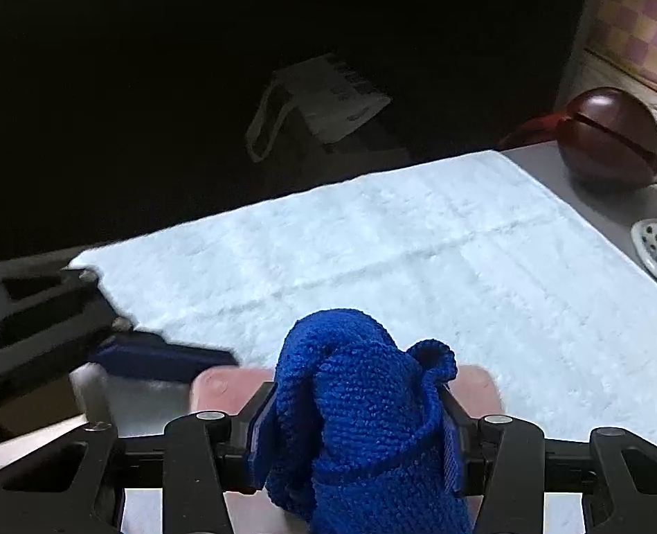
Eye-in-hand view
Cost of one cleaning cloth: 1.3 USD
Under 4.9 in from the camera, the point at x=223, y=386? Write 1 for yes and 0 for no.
0

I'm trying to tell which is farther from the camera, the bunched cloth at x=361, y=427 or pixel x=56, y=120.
Probably pixel x=56, y=120.

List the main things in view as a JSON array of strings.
["blue cloth", "white cloth", "black gripper", "pink object", "shiny dark red rounded object", "white bag"]

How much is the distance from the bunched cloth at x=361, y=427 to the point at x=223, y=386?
I get 3.6 in.

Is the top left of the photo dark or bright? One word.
Dark

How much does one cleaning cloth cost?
1.3 USD

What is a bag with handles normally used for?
Carrying things

